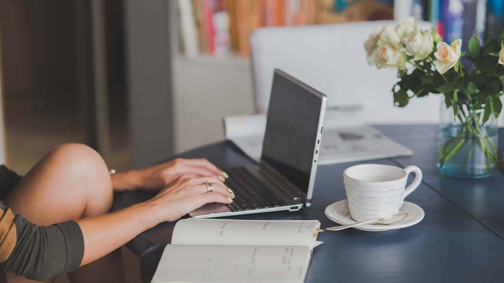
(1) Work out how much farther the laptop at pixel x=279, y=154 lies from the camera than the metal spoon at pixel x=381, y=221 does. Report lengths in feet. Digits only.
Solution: 0.8
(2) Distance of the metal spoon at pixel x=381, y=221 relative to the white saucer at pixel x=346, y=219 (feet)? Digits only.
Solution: 0.2
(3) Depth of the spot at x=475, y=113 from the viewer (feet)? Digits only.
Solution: 4.8
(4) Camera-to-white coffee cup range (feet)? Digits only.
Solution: 4.1
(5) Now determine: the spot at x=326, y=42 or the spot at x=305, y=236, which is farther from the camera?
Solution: spot at x=326, y=42
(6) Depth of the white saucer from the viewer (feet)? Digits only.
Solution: 4.3
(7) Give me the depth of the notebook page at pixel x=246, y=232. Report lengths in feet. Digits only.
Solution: 4.1
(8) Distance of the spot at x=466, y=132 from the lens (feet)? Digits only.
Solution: 4.9
